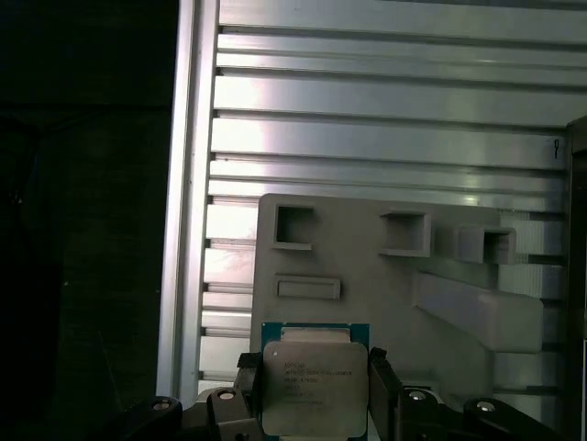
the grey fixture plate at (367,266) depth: 0.324 metres.
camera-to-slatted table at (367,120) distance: 0.336 metres.
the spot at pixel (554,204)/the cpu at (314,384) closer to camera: The cpu at (314,384).
